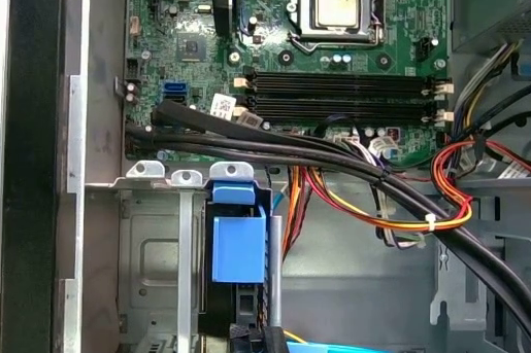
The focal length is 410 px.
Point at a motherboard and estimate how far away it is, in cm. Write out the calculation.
Pixel: (276, 31)
Edge pixels: (126, 47), (446, 47)
Span in the image = 446 - 126 = 320 px
Physical span: about 24.4 cm
Distance = focal length * physical span / span in the image = 410 * 24.4 / 320 = 31.3 cm
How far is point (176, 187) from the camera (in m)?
0.164
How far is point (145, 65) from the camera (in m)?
0.303
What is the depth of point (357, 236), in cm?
32.1
